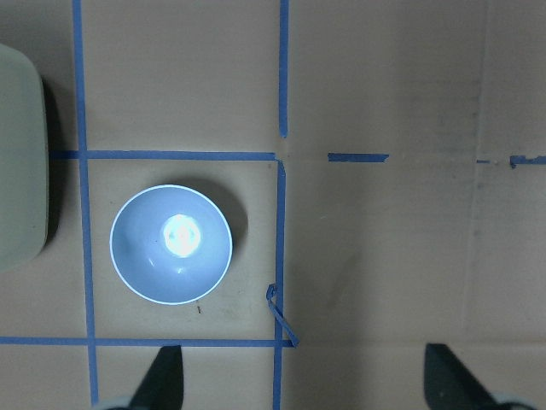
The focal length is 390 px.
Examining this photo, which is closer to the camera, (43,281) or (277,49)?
(277,49)

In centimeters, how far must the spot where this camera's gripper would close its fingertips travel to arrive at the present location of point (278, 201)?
33.2

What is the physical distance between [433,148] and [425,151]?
0.036 ft

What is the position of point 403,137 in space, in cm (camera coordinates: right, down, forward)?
(15.2, -8.0, 47.5)

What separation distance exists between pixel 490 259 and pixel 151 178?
0.43 m

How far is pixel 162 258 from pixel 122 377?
0.570 feet

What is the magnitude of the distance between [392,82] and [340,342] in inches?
13.01

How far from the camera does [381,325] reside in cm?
50.6

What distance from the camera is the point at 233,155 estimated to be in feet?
1.57

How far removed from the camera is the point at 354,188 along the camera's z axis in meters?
0.48

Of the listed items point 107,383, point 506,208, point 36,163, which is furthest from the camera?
point 107,383

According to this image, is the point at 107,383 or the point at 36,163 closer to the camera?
the point at 36,163

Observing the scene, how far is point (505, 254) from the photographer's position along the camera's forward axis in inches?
19.43

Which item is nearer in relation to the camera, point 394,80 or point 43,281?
point 394,80

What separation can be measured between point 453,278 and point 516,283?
0.267ft

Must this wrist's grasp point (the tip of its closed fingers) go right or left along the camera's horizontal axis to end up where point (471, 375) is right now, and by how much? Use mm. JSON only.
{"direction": "right", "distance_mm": 48}

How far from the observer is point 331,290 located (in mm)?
501

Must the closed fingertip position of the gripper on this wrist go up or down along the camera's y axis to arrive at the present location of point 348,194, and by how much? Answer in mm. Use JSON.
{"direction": "up", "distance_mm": 71}

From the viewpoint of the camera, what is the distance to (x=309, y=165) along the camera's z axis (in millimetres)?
480

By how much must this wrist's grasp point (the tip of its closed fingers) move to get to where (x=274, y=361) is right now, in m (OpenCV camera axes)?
(-0.015, 0.146, 0.352)

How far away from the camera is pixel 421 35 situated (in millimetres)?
460

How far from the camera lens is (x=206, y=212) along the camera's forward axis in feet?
1.55

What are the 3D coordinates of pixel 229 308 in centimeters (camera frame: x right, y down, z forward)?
(-6.1, 13.4, 50.6)

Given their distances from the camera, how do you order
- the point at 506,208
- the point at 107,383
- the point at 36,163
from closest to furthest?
the point at 36,163, the point at 506,208, the point at 107,383

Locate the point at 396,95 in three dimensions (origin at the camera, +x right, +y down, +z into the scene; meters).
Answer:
(0.142, -0.130, 0.469)

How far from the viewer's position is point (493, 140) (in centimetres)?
47.4

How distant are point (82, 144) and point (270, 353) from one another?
1.147ft
